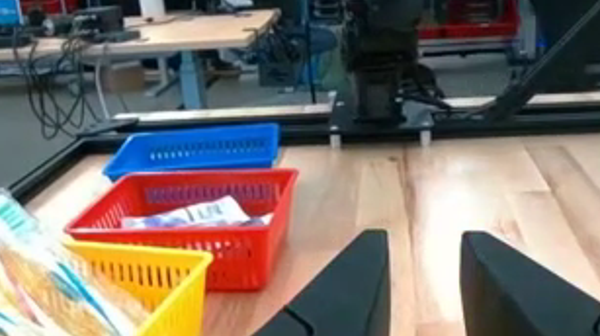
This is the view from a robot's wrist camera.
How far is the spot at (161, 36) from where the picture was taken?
around 84.5 inches

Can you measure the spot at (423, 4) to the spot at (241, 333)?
around 12.0 inches

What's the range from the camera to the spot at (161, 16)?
around 98.1 inches

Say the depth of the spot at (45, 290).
around 15.7 inches

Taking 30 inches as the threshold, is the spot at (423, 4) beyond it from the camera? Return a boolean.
false

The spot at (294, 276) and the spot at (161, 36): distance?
around 70.8 inches

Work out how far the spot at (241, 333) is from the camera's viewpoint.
around 16.7 inches

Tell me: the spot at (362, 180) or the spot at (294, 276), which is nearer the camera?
the spot at (294, 276)

